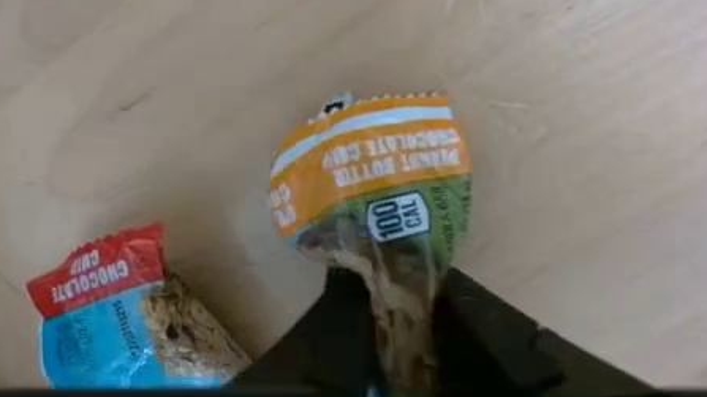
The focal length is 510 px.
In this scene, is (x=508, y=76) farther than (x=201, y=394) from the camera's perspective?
Yes

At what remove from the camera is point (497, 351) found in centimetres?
6.7

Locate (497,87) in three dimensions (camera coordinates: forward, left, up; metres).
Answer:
(0.100, -0.028, 0.022)

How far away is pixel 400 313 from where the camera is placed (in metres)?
0.086

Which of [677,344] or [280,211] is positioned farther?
[677,344]

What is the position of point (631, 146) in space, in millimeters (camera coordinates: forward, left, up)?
(104, -57, 11)

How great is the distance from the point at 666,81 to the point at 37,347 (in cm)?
15.2

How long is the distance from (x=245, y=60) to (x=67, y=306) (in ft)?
0.192

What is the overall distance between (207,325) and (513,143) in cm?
7.3

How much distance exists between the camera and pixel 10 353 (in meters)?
0.125

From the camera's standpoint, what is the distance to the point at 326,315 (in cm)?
7.8

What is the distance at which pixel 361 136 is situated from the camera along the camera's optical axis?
88 millimetres

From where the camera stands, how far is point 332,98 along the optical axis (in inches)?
3.97

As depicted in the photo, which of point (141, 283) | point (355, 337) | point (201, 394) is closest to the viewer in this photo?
point (201, 394)

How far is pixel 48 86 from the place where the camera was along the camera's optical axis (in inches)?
3.97

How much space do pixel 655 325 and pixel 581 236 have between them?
31 mm

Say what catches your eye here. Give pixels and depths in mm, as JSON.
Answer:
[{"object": "granola bar", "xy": [378, 209], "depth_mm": 86}]

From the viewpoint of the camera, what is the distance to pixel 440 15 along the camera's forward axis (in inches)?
3.75
